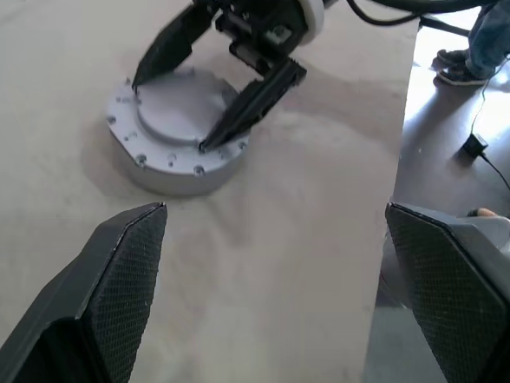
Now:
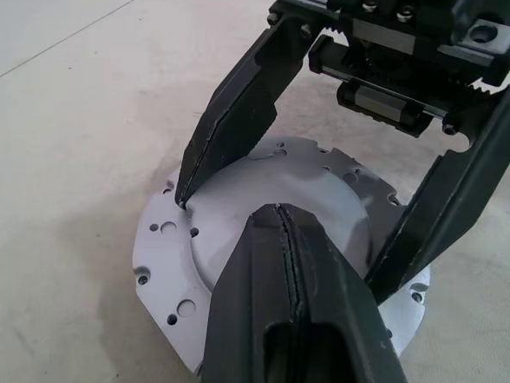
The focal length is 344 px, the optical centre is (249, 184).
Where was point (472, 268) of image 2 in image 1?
[287, 146]
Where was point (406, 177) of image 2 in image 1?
hidden
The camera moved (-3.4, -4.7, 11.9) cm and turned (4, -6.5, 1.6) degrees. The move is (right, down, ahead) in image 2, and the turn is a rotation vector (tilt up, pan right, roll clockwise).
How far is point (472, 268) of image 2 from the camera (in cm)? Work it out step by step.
In image 1: (287, 146)
Lens distortion: small
With the camera's turn undone = (287, 146) rotated by (-4, 6.5, -1.6) degrees = (326, 168)
Parallax in x = 326 - 472 = -146 px
Pixels from centre = 326 - 249 = 77 px
Depth = (focal length * move right - pixels from centre * move ahead) / parallax = (344 * (-3.4) - 77 * 11.9) / (-146) = (-1169.6 - 916.3) / (-146) = -2085.9 / (-146) = 14.3 cm
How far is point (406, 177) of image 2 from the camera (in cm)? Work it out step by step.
In image 1: hidden, so can't triangulate
Depth by eye ~ 17.4 cm
